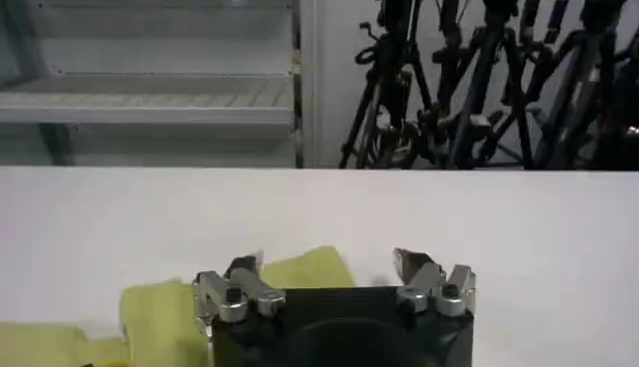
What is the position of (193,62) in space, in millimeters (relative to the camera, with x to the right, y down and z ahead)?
(-434, -425, 1096)

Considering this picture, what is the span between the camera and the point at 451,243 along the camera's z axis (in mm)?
270

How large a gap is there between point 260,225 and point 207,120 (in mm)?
592

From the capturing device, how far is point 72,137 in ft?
3.960

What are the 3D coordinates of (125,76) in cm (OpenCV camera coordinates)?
(-65.6, -37.6, 108.4)

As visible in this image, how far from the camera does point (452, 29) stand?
0.821m

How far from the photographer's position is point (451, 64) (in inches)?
33.44

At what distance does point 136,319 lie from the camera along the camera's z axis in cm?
20.4

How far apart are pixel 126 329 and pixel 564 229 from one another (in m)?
0.346

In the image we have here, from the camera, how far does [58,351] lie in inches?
7.35

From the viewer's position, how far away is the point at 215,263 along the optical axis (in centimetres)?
24.9

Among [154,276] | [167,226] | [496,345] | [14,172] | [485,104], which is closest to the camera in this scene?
[496,345]

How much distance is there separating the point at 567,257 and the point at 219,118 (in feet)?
2.412

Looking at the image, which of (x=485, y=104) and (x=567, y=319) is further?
(x=485, y=104)

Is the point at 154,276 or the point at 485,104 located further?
the point at 485,104

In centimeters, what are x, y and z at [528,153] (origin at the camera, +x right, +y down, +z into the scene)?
(64.1, -11.5, 102.5)

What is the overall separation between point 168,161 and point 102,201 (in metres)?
1.019

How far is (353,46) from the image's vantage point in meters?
1.187

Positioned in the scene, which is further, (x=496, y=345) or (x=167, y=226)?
(x=167, y=226)

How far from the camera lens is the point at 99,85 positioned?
99.7 cm

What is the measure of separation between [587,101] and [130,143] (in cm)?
148.6

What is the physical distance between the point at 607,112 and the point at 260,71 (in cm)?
100.4

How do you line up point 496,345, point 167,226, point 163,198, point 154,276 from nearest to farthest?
1. point 496,345
2. point 154,276
3. point 167,226
4. point 163,198
